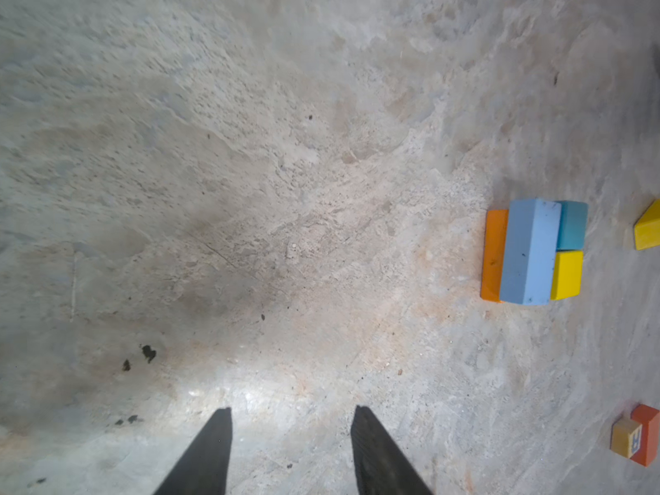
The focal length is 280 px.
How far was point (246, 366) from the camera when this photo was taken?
0.124 m

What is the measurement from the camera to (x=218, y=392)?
0.383 ft

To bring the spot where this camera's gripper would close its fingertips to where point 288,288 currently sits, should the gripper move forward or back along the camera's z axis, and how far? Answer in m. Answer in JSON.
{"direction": "forward", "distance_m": 0.044}

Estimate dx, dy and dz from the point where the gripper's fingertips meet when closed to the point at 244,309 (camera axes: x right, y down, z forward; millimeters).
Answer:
(-26, -29, 32)

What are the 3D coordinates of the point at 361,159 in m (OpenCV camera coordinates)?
(0.015, -0.043, 0.153)

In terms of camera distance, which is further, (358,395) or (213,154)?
(358,395)

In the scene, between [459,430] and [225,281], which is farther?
[459,430]

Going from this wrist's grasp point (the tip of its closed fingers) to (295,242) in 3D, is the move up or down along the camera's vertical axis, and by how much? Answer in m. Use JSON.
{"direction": "up", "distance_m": 0.058}

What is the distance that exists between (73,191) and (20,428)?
81 millimetres

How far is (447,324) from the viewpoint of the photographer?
19.8cm

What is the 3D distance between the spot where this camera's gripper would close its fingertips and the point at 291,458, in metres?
0.069

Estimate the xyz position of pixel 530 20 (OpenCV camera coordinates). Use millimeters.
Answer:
(134, -145, 223)

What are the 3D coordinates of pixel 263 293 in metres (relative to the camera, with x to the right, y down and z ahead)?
(-0.032, 0.021, 0.127)

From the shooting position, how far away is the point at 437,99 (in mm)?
181

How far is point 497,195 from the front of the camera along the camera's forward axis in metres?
0.218

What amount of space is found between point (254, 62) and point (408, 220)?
0.112m

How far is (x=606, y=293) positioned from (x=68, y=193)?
442 millimetres

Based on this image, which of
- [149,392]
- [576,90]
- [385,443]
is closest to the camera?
[385,443]

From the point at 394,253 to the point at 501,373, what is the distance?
0.148m

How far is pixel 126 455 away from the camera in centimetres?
9.8

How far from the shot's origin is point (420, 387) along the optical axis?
0.187 metres

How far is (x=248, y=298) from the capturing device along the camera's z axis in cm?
12.3

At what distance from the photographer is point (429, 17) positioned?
173mm

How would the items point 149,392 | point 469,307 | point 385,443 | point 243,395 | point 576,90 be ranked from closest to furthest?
point 385,443 < point 149,392 < point 243,395 < point 469,307 < point 576,90

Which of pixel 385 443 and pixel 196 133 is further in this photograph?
pixel 196 133

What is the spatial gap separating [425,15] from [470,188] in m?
0.098

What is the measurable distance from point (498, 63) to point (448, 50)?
4.8 centimetres
